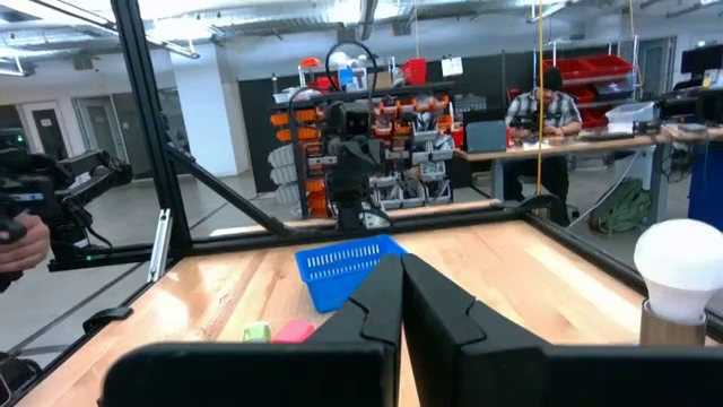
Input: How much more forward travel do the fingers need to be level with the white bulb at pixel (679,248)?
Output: About 14.0 cm, forward only.
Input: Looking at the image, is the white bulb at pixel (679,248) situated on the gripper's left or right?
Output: Looks like right.
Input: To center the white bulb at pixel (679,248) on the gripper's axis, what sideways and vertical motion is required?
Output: Move the gripper 21.8 cm right and 6.6 cm down.
